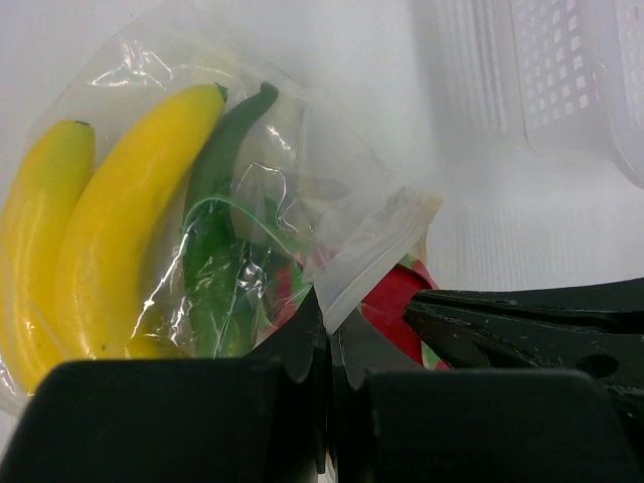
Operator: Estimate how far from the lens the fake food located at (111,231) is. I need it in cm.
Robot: 16.3
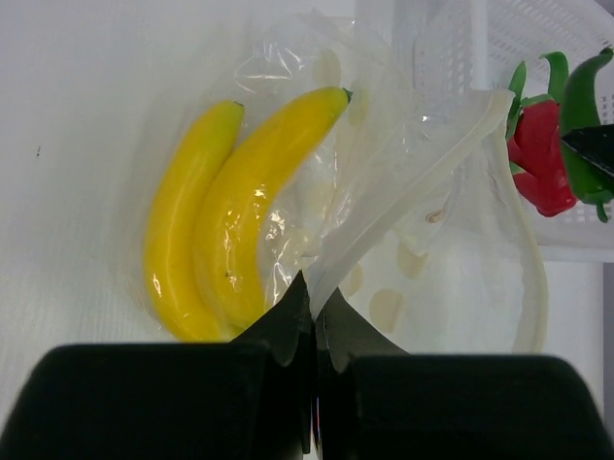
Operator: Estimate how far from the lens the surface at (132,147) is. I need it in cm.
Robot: 24.7
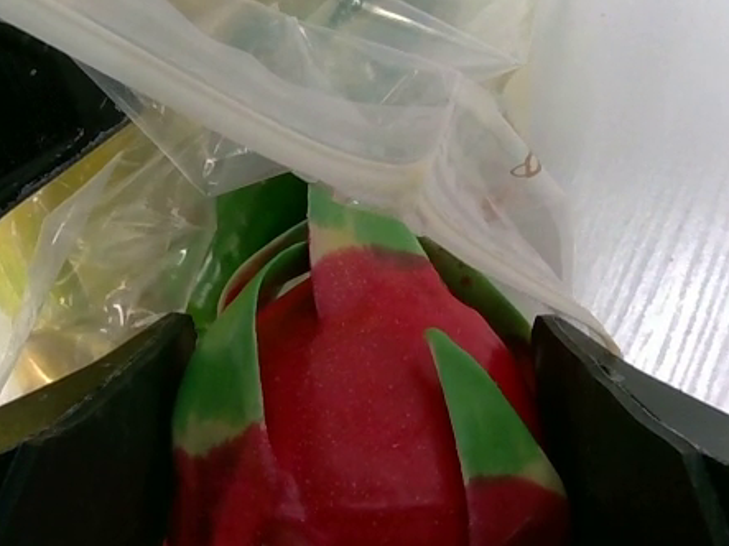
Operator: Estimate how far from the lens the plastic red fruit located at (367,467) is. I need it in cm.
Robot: 10.0
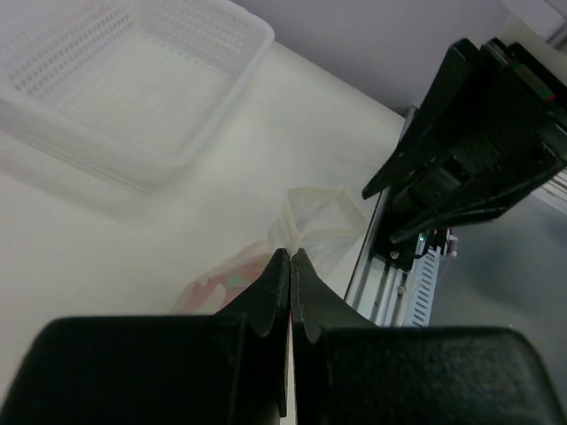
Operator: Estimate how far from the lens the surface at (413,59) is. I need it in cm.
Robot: 69.0
